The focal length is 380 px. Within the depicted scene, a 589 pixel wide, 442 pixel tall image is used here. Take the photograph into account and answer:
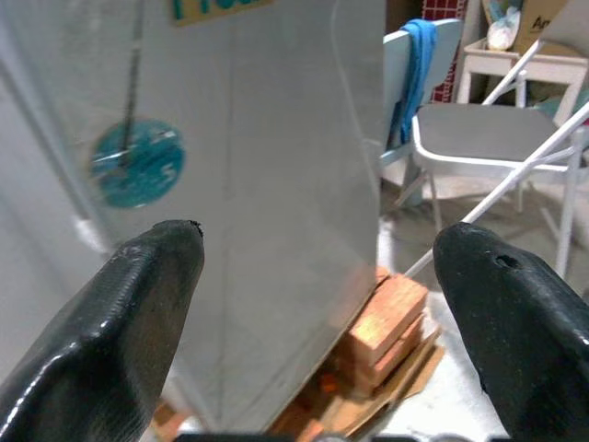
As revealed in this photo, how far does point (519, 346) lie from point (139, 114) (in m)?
0.288

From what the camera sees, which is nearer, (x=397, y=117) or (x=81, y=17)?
(x=81, y=17)

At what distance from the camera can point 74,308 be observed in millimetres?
61

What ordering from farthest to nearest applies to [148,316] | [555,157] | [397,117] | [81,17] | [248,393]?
[397,117], [555,157], [248,393], [81,17], [148,316]

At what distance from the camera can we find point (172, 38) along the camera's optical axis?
282 mm

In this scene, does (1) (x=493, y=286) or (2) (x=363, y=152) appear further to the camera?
(2) (x=363, y=152)

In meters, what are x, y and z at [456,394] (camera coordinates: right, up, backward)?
(0.360, -0.397, -0.844)

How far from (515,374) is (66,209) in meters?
0.349

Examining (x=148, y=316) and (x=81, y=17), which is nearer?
(x=148, y=316)

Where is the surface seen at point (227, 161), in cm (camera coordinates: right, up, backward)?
(-6.9, 5.8, -36.6)

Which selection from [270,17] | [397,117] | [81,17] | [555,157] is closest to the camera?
[81,17]

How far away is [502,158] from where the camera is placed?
85.8cm

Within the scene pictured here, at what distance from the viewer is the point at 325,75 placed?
0.453 meters

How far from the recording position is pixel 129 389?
63 millimetres

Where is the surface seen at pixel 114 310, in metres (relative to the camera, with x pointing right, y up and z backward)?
(-0.030, -0.015, -0.060)

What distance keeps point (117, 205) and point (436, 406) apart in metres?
0.821

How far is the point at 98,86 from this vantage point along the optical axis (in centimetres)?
25.5

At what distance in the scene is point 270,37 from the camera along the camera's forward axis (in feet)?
1.183

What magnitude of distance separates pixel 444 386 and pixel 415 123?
680 mm

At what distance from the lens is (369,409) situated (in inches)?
31.12

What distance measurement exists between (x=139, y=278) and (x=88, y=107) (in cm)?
23.8

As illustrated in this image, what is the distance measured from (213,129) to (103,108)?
0.327 ft

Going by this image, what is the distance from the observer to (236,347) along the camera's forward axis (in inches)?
18.82
